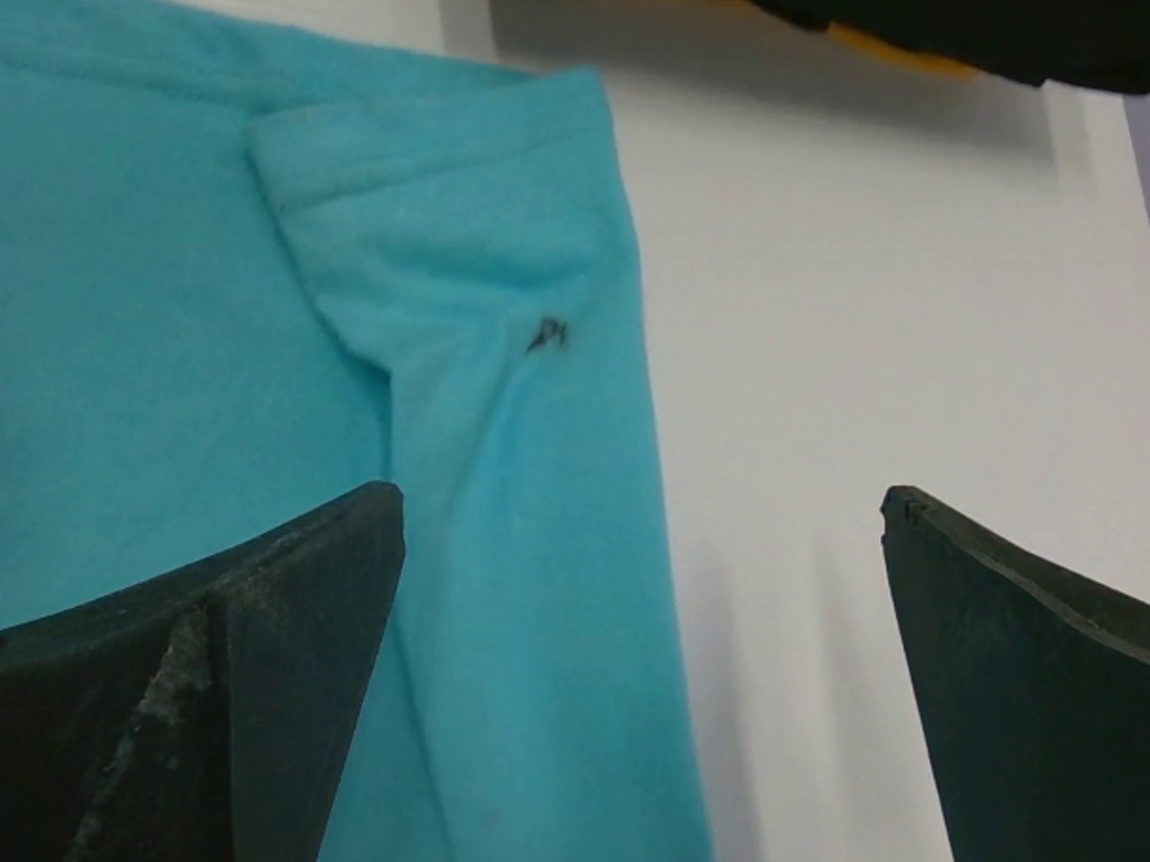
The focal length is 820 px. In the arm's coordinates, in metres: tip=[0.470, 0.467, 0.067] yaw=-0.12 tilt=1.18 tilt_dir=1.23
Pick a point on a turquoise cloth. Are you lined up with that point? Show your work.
Turquoise cloth: pixel (213, 221)
Where the gripper would land if lowered vertically: (547, 532)
Error right in the image: about -0.077 m
Error up in the image: about 0.061 m
Image right, in the arm's axes = (cos(yaw), sin(yaw)) = (cos(-0.12), sin(-0.12)) = (0.993, -0.120)
Image up, in the arm's axes = (-sin(yaw), cos(yaw)) = (0.120, 0.993)
Move = error right * image right + error up * image up = -0.077 * (0.993, -0.120) + 0.061 * (0.120, 0.993) = (-0.069, 0.070) m
Target = tip + move = (0.470, 0.467) + (-0.069, 0.070) = (0.401, 0.537) m
Distance to move = sqrt((-0.069)^2 + 0.070^2) = 0.098 m
Lined up (within 0.02 m)? 0.098 >= 0.02, so no
